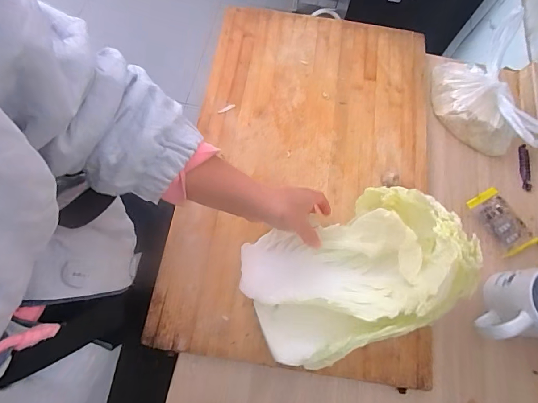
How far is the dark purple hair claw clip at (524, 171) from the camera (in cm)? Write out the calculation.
Edges: (522, 144), (527, 192)
True size ≈ 7.9 cm
Size in pixels = √((527 - 522)² + (192 - 144)²) = 48 px
Focal length ≈ 350 px
Distance from the camera = focal length × true size / size in pixels = 350 × 7.9 / 48 = 57.6 cm
